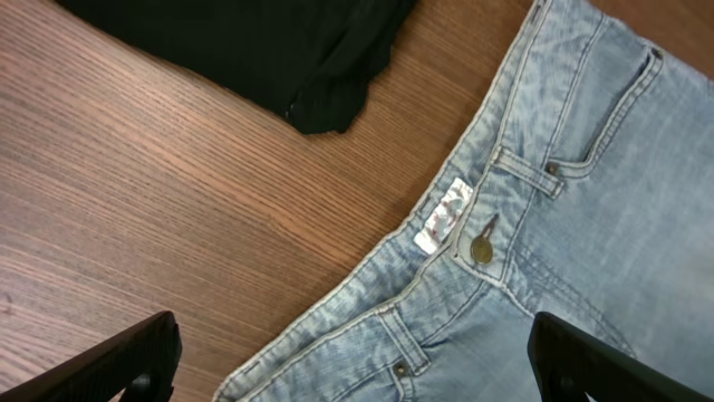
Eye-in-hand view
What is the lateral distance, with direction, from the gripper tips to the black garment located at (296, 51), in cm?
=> 2.9 to the left
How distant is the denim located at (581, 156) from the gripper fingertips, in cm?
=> 23.3
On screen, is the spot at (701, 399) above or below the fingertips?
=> Below.
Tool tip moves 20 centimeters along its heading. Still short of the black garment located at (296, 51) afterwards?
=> No.
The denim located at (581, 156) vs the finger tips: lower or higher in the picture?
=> Higher.
